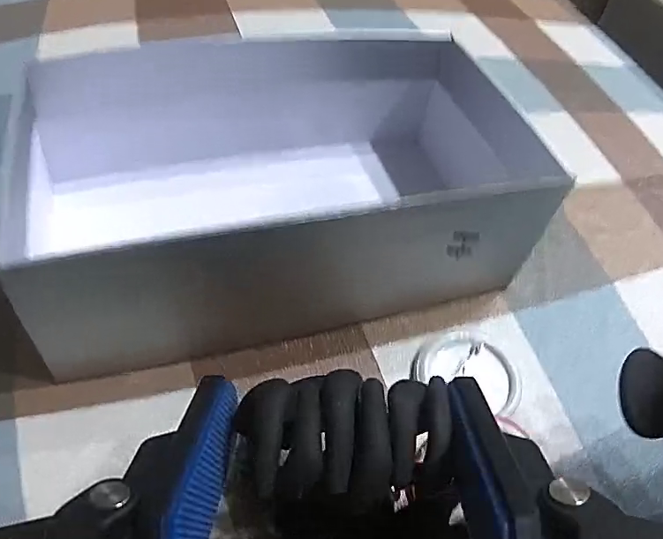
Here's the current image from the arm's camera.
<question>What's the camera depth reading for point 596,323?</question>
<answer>about 220 millimetres</answer>
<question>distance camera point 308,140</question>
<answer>about 247 millimetres</answer>
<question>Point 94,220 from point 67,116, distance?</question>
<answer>about 44 millimetres</answer>
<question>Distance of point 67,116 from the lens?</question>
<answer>about 189 millimetres</answer>
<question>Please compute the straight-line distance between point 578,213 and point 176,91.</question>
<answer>about 204 millimetres</answer>
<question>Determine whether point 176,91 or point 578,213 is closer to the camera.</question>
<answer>point 176,91</answer>
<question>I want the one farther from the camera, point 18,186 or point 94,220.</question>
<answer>point 94,220</answer>
